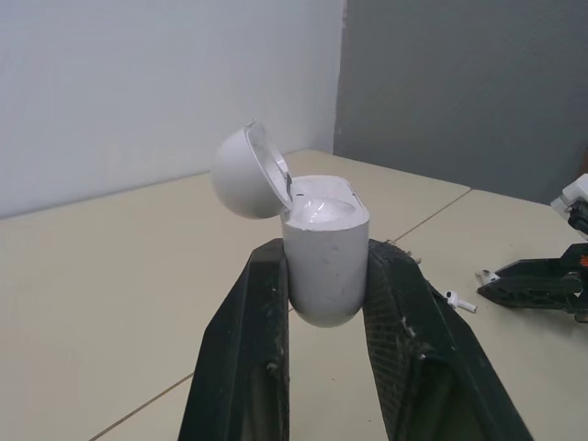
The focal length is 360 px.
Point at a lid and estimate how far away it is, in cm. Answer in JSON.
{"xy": [250, 176], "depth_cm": 8.0}
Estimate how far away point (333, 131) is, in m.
0.932
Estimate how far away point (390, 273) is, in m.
0.074
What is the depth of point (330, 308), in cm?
8.1
